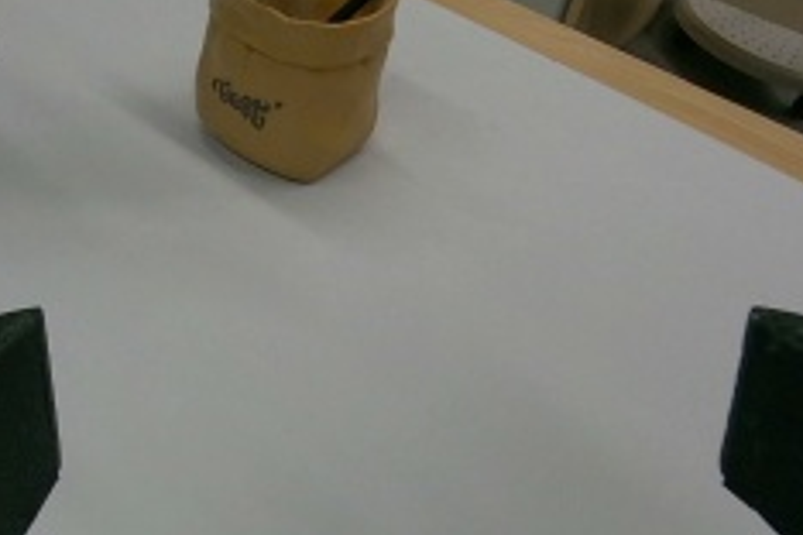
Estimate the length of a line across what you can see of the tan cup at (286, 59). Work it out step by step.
Actual size ≈ 7.6 cm
Edge pixels: (205, 44), (380, 78)
Apparent size = √((380 − 205)² + (78 − 44)²) = 178 px
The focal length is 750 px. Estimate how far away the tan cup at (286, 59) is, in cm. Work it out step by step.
Depth = focal length × actual size / apparent size = 750 × 7.6 / 178 = 32.0 cm
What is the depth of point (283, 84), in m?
0.30
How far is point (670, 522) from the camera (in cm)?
23.9
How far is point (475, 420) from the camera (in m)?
0.26
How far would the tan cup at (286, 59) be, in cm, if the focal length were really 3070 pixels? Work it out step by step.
Depth = focal length × actual size / apparent size = 3070 × 7.6 / 178 = 131.1 cm
